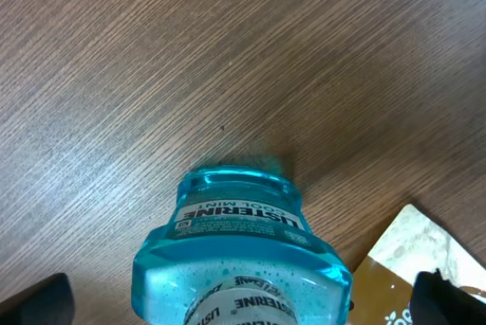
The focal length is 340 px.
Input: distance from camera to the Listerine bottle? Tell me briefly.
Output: The depth of the Listerine bottle is 10.6 centimetres.
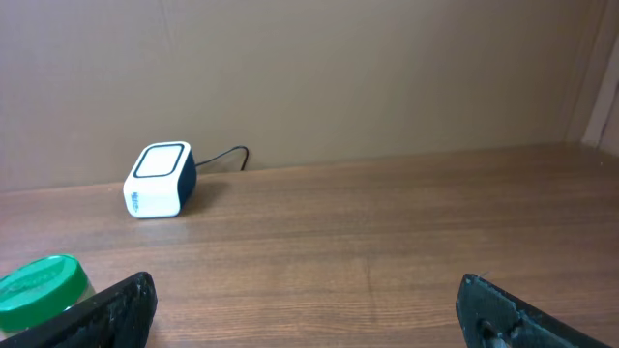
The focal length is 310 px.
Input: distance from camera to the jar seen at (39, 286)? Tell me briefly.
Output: The depth of the jar seen at (39, 286) is 25.5 centimetres.
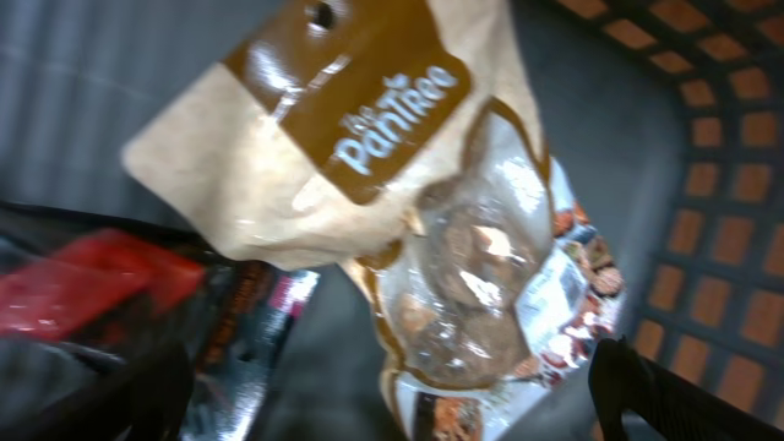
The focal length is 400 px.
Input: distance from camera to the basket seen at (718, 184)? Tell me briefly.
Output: The depth of the basket seen at (718, 184) is 21.8 centimetres.
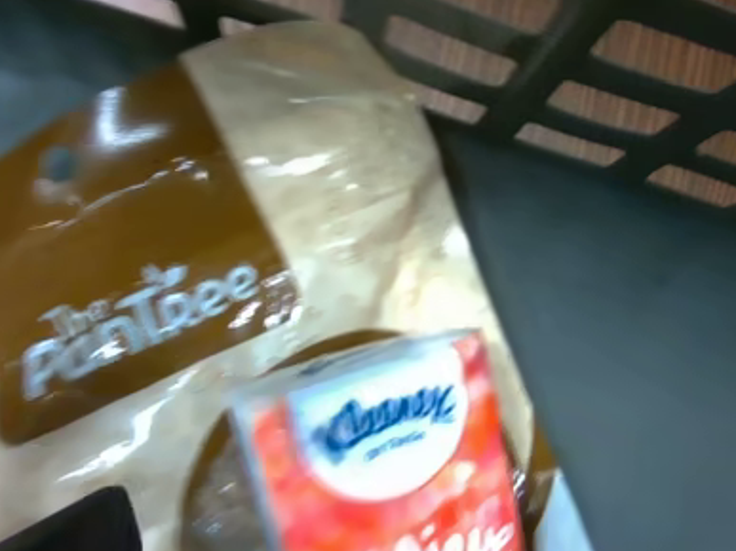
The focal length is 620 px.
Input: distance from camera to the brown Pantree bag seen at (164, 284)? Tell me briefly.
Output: The depth of the brown Pantree bag seen at (164, 284) is 13.6 centimetres.
